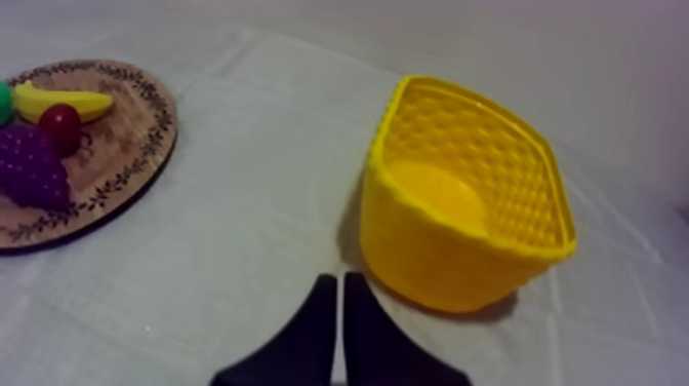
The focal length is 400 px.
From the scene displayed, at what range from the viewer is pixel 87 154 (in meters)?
0.33

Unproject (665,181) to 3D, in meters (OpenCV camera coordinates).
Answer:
(0.623, -0.026, 0.622)

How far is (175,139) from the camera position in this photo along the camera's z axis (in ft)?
1.23

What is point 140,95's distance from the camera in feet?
1.30

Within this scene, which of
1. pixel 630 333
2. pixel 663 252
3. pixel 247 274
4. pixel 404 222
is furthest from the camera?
pixel 663 252

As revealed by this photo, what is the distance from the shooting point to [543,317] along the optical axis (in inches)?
13.63

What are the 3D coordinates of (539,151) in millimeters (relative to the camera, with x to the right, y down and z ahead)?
(193, -45, 386)

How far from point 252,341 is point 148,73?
352 millimetres

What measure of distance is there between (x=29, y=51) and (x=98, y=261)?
1.382ft

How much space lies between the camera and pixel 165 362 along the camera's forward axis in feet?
0.74

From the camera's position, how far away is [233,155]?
1.263 ft

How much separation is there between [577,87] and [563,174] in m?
0.16

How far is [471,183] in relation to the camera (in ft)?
1.46

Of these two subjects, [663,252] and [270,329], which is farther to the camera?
[663,252]

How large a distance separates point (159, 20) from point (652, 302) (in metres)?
0.85

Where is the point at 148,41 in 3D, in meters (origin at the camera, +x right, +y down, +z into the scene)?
(-0.307, -0.226, 0.502)

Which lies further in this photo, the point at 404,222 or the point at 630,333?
the point at 630,333

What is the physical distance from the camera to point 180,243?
29.7 cm

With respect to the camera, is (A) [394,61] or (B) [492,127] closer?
(B) [492,127]

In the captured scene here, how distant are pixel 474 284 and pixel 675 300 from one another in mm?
415

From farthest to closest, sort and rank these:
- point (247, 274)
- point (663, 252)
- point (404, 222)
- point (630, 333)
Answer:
point (663, 252) > point (630, 333) > point (247, 274) > point (404, 222)

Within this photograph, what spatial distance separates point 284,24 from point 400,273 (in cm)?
48.5

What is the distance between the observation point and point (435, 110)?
0.41 metres
